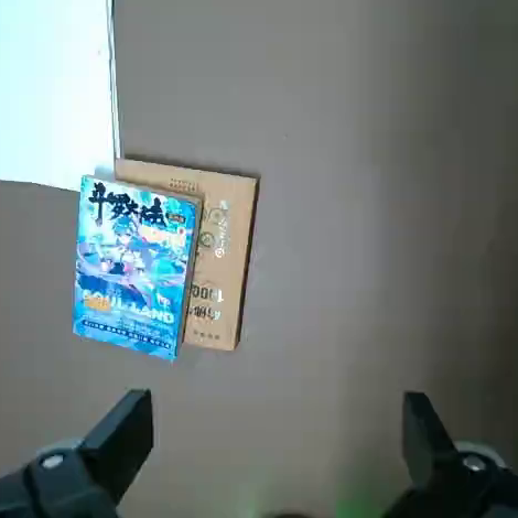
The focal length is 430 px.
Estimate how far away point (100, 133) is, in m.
0.514
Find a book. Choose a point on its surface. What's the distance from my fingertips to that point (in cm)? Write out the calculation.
Where the fingertips would meet: pixel (280, 398), depth ≈ 15.6 cm
Book: pixel (138, 231), depth ≈ 51.0 cm
Forward = object depth - fingertip depth = 51.0 - 15.6 = 35.4 cm
Right of the fingertips ≈ -18.8 cm
Down from the fingertips ≈ -8.4 cm
Straight-line distance = sqrt(forward^2 + right^2 + down^2) = sqrt(35.4^2 + (-18.8)^2 + (-8.4)^2) = 41.0 cm
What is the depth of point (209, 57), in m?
0.486
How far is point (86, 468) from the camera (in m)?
0.099
